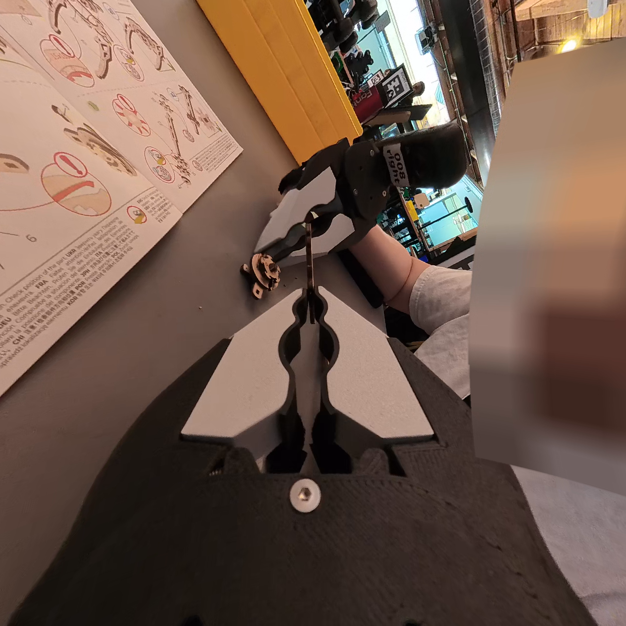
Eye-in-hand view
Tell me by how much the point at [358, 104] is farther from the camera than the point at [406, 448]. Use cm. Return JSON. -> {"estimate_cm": 70.6}
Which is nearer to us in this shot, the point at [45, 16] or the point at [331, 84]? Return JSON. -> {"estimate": "point at [45, 16]"}
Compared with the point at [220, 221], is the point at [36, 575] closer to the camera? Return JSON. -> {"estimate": true}
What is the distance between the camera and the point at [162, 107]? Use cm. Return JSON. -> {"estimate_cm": 19.6}
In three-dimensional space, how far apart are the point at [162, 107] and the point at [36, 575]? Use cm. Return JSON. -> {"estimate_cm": 26.1}
